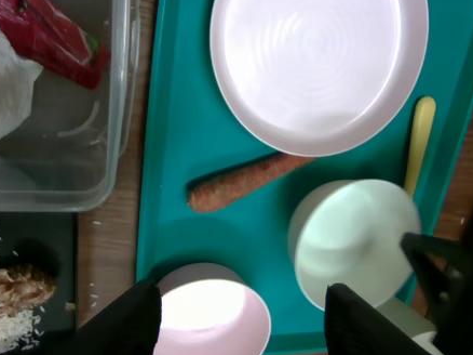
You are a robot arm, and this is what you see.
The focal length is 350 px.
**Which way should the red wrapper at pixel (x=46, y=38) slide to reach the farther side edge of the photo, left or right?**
right

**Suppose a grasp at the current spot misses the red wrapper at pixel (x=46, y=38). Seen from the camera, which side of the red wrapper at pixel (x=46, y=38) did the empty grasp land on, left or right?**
right

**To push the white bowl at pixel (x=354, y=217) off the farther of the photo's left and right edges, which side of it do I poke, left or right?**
right

